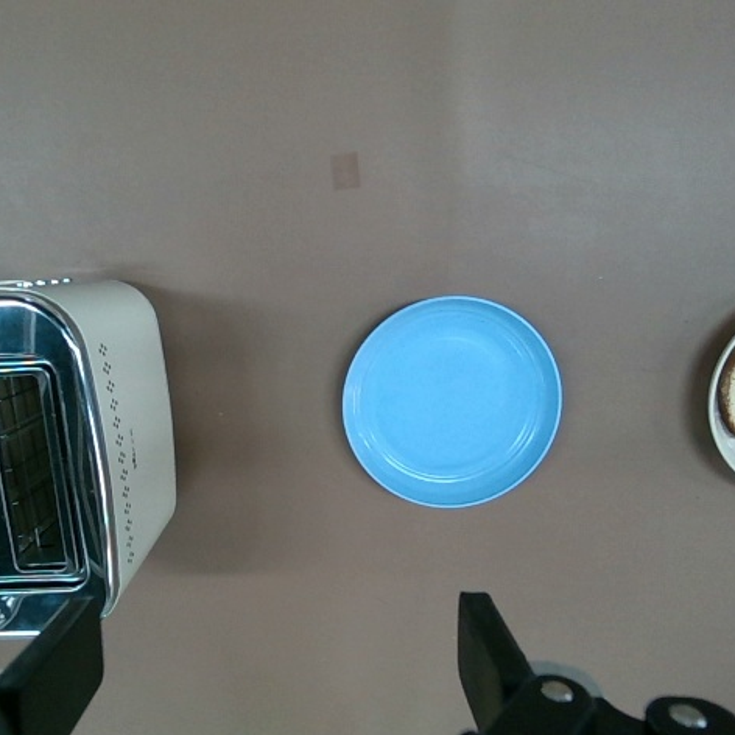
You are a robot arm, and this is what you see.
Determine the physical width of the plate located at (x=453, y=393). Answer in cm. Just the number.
19.8

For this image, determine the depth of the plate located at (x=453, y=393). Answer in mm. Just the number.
561

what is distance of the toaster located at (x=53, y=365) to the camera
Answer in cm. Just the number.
38.5

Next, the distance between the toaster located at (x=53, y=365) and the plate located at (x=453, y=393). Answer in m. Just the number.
0.344

